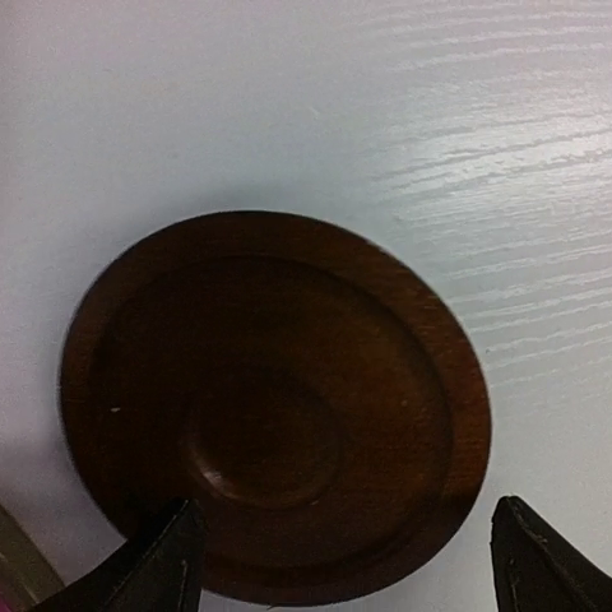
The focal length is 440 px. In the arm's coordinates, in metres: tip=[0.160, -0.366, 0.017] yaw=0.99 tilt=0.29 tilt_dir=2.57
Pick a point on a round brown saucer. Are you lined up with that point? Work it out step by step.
Round brown saucer: at (263, 369)
Spot straight below the gripper: (350, 503)
Gap right in the picture ≈ -0.020 m
Gap up in the picture ≈ 0.036 m
Picture right, in the arm's axes = (cos(yaw), sin(yaw)) = (cos(0.99), sin(0.99)) = (0.549, 0.836)
Picture up, in the arm's axes = (-sin(yaw), cos(yaw)) = (-0.836, 0.549)
Move = gap right · picture right + gap up · picture up = -0.020 · (0.549, 0.836) + 0.036 · (-0.836, 0.549) = (-0.041, 0.003) m
Target = tip + move = (0.160, -0.366) + (-0.041, 0.003) = (0.119, -0.363) m
Length of the move = √((-0.041)² + 0.003²) = 0.041 m
Lined up (within 0.02 m)? 0.041 ≥ 0.02, so no
